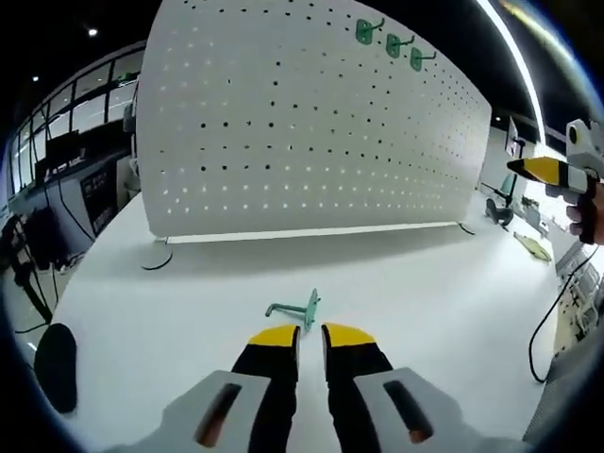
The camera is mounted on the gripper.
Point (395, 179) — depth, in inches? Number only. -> 11.8
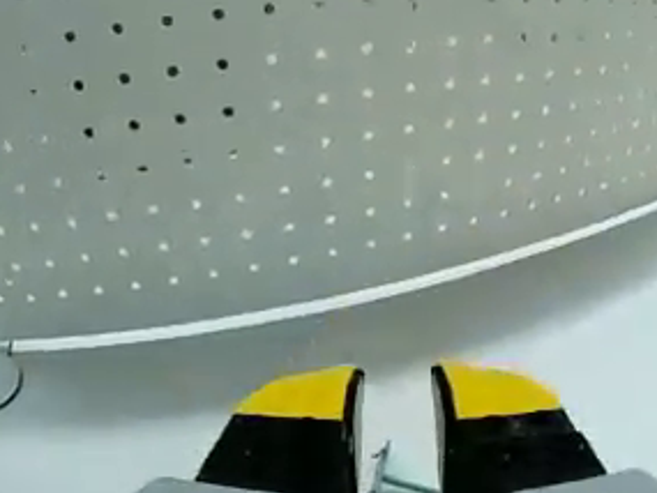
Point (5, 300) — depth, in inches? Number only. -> 11.0
